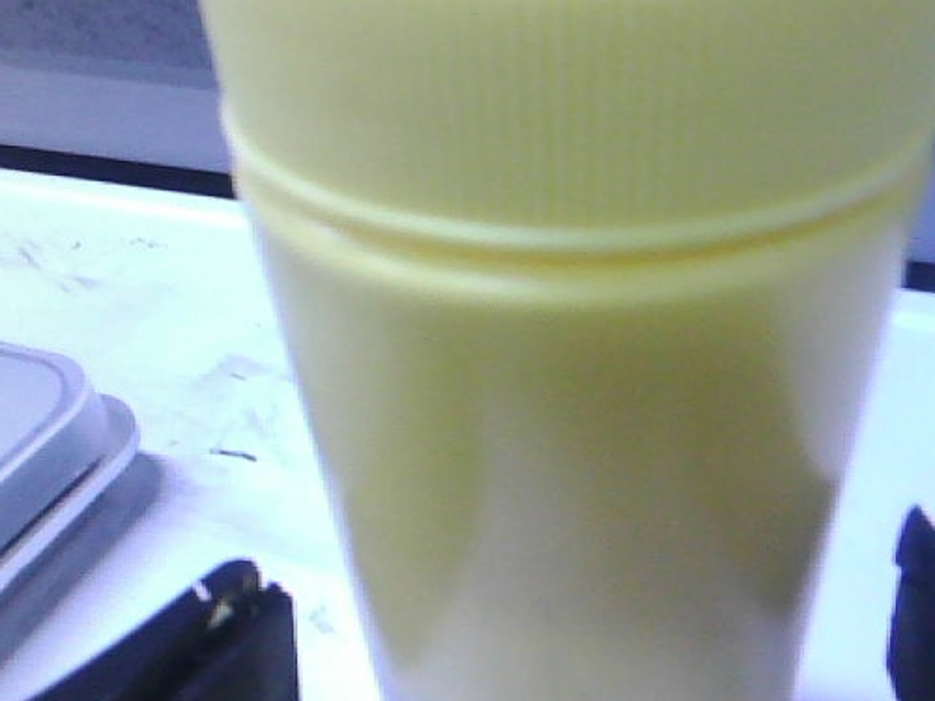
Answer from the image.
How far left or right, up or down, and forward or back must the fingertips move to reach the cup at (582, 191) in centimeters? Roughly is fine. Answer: left: 0, up: 6, back: 2
